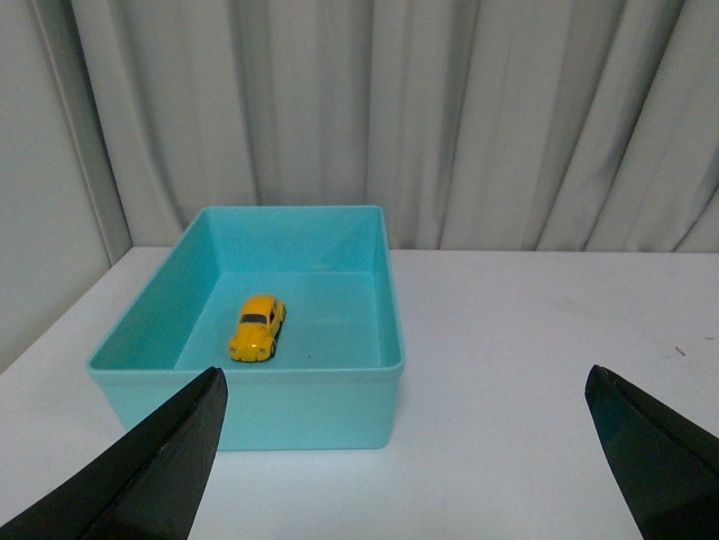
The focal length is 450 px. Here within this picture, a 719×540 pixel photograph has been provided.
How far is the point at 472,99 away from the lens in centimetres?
55.6

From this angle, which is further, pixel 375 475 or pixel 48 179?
pixel 48 179

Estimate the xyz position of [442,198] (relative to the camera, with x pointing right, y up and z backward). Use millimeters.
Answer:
(118, 111, -637)

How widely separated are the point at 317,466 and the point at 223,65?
0.457 metres

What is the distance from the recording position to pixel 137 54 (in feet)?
1.781

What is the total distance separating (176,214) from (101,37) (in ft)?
0.760

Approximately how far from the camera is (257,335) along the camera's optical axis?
46.6 cm

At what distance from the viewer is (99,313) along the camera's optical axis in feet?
1.891

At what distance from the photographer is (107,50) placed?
524 mm

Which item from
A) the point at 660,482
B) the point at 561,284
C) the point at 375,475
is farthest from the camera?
the point at 561,284

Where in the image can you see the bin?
[337,388]

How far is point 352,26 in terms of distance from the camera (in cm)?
52.0

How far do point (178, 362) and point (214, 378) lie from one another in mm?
432

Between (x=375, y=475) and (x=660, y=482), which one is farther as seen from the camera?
(x=375, y=475)

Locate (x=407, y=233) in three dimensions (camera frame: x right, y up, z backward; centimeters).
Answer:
(7.0, 6.3, -65.6)

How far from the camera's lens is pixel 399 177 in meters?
0.611

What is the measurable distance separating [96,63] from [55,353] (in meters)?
0.346

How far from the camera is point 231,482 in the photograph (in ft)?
1.195
